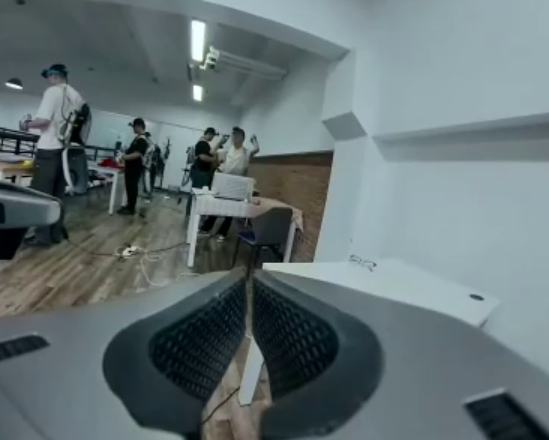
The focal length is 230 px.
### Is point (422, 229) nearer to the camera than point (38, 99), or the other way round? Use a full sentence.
Of the two, point (38, 99) and point (422, 229), the one nearest the camera is point (422, 229).

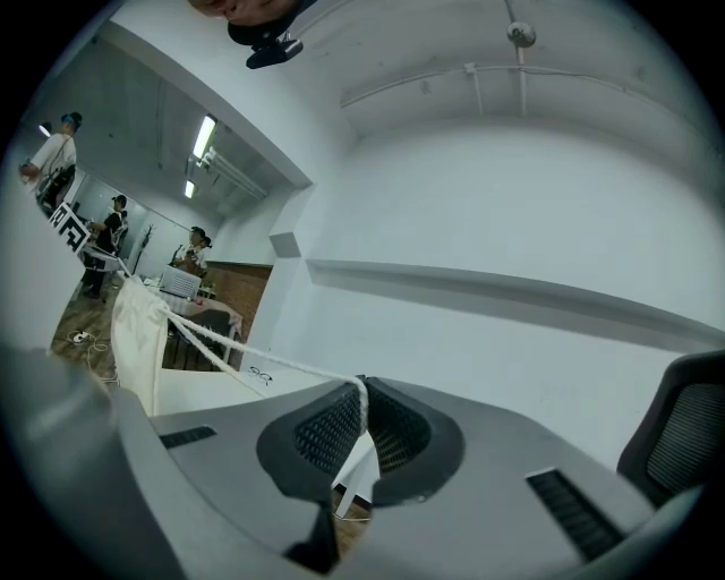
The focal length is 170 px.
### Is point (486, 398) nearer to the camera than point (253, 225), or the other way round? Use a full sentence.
Of the two, point (253, 225) and point (486, 398), the one nearest the camera is point (486, 398).

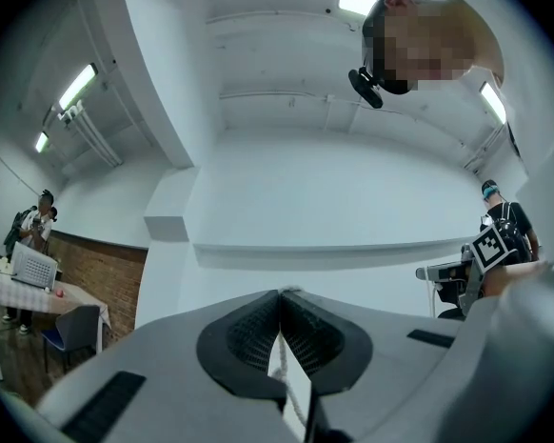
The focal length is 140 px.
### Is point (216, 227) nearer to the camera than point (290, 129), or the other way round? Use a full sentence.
Of the two, point (290, 129) and point (216, 227), the one nearest the camera is point (216, 227).

